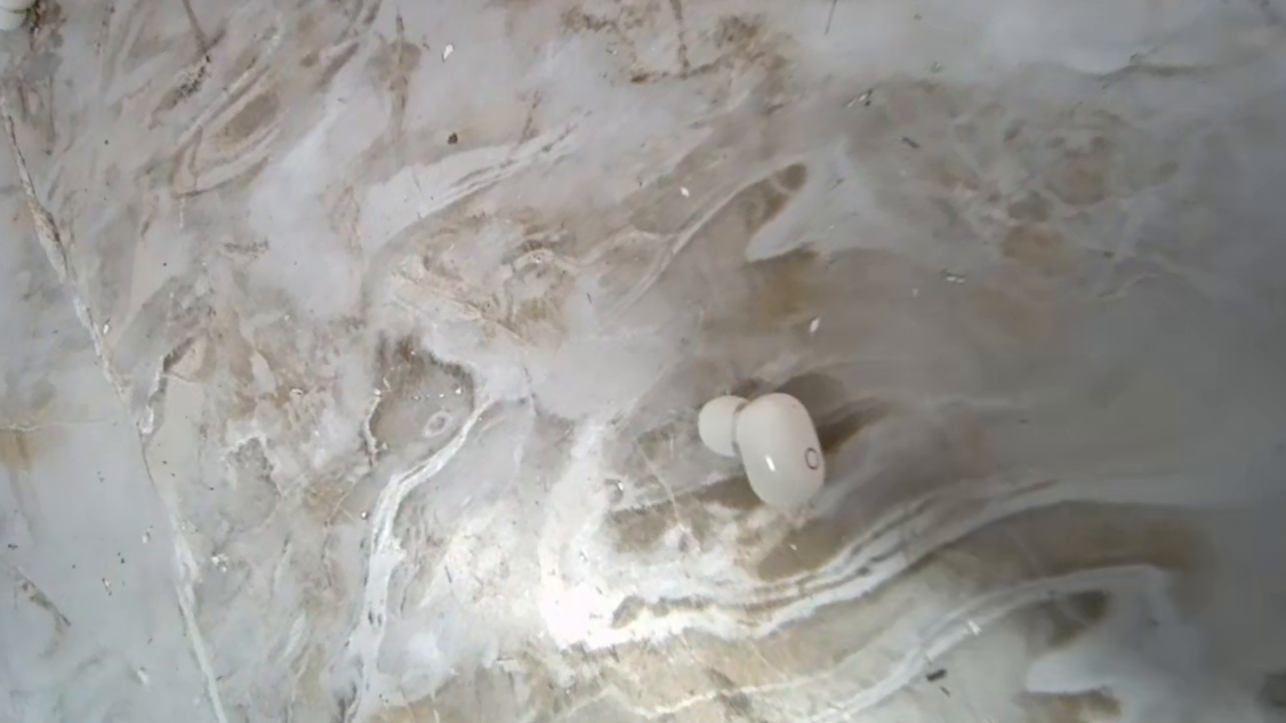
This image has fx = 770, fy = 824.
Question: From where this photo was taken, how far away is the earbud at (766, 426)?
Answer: Roughly 15.3 cm from the viewpoint.

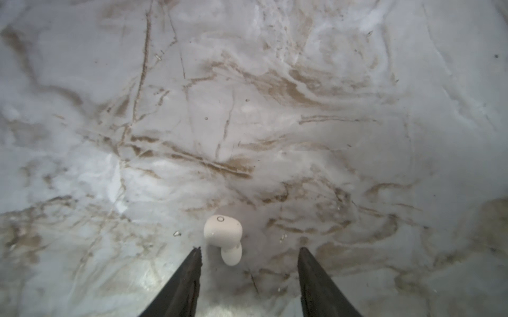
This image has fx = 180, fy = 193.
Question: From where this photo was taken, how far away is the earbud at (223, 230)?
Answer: Roughly 10.0 cm from the viewpoint.

